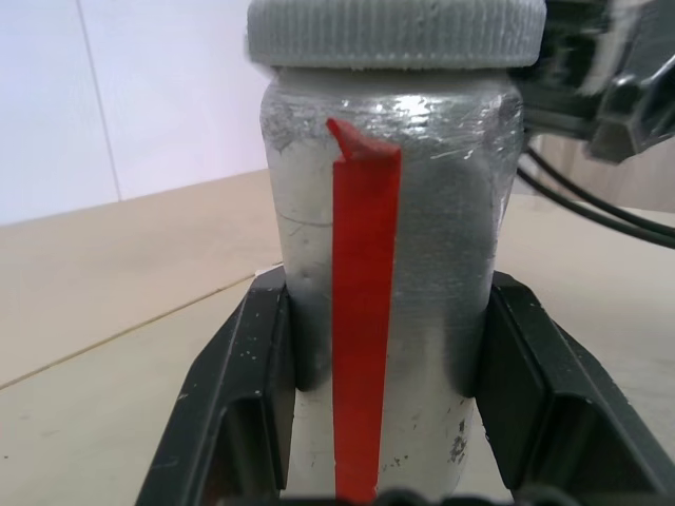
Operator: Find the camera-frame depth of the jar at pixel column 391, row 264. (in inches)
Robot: Maybe 2.5 inches.
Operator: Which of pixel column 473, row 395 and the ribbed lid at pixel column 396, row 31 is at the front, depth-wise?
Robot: The ribbed lid at pixel column 396, row 31 is nearer.
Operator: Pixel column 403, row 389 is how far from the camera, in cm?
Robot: It's roughly 7.5 centimeters from the lens.
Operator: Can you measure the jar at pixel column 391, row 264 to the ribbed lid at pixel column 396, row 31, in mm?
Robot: I'd say 33 millimeters.
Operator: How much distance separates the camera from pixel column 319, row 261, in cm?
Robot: Somewhere near 7.0 centimeters.
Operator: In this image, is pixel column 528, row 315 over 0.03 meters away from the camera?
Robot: yes
